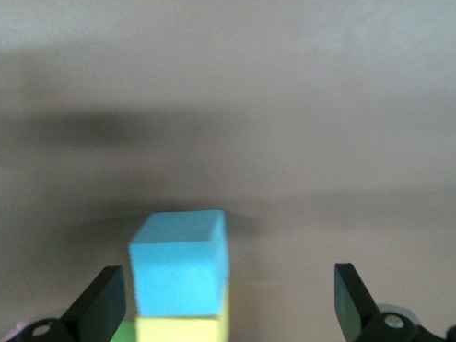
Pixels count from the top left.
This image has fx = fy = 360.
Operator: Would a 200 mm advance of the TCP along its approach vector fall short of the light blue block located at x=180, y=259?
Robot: No.
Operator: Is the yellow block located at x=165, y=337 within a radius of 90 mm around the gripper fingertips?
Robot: No.
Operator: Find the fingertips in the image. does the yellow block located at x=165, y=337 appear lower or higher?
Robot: Lower.
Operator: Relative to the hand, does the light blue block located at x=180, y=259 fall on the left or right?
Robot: Left.
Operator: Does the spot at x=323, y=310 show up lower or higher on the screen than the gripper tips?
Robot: Lower.
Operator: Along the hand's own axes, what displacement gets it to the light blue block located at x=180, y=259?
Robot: Left by 40 mm, then down by 33 mm, then forward by 79 mm.
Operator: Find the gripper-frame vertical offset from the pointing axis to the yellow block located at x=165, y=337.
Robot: Down by 93 mm.
